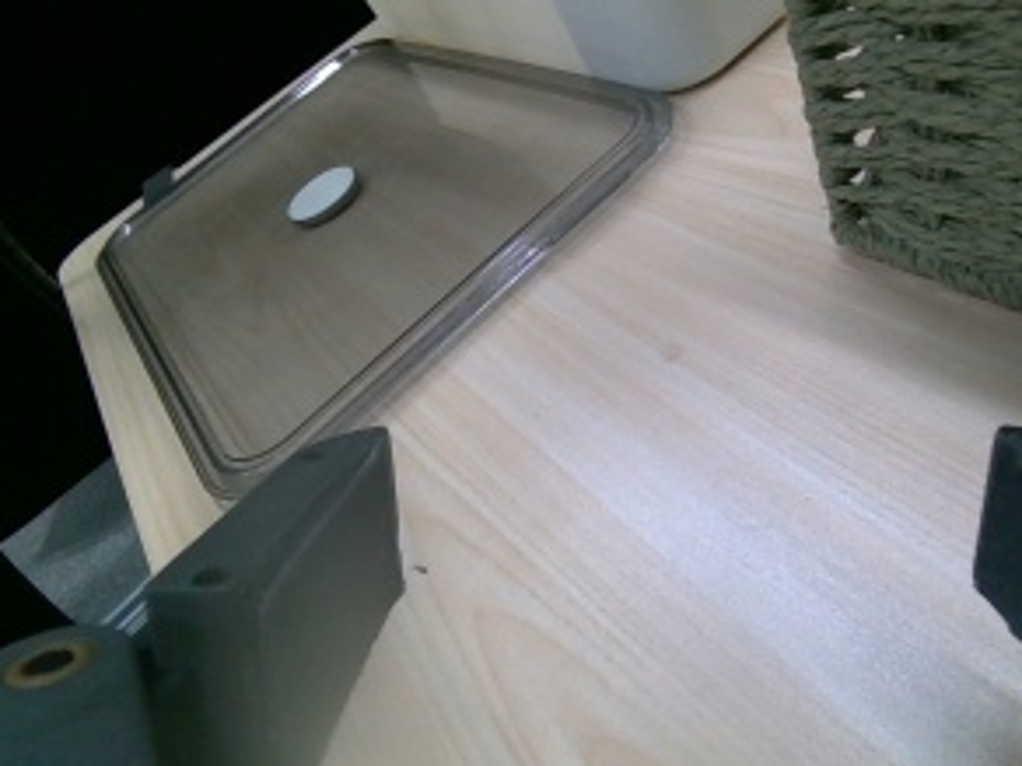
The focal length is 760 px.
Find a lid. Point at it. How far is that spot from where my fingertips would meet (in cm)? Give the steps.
Where the fingertips would meet: at (681, 461), depth ≈ 11.2 cm
Lid: at (351, 229), depth ≈ 31.7 cm
Ahead = object depth − fingertip depth = 31.7 − 11.2 = 20.5 cm
Right of the fingertips ≈ -12.2 cm
Down from the fingertips ≈ -8.5 cm
Distance = √(ahead² + right² + down²) = √(20.5² + (-12.2)² + (-8.5)²) = 25.3 cm
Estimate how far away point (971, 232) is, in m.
0.162
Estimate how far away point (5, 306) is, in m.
1.101
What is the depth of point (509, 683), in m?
0.162
